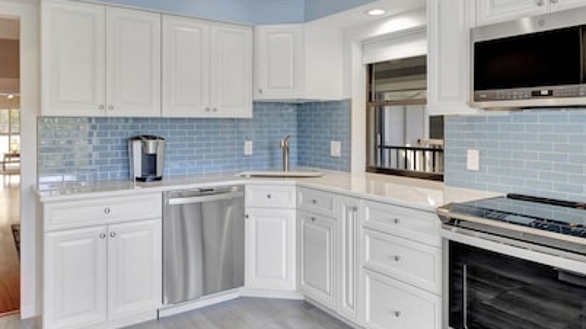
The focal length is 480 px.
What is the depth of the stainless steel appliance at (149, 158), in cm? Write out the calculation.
Opposite edges: (147, 134), (147, 182)
Actual size ≈ 34.7 cm
Apparent size = 182 - 134 = 48 px
Distance from the camera = focal length * actual size / apparent size = 480 * 34.7 / 48 = 347.0 cm
